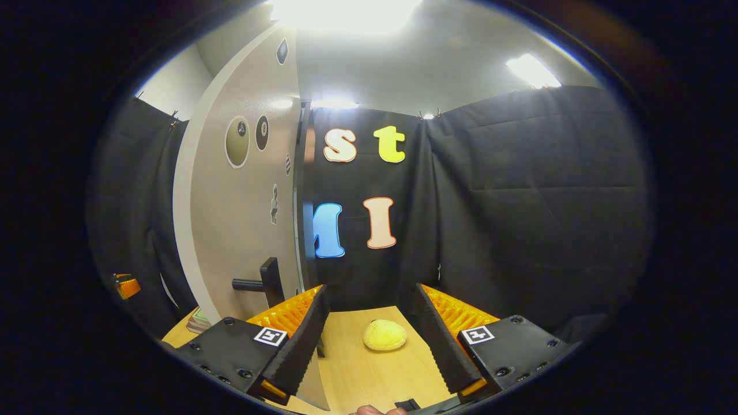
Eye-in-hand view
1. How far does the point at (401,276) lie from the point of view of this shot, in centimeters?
103.7
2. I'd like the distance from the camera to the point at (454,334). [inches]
2.7
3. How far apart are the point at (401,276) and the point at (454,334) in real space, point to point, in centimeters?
104.7
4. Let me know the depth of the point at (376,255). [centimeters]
100.7
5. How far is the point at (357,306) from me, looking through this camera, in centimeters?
95.4
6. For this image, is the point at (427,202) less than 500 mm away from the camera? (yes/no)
No.
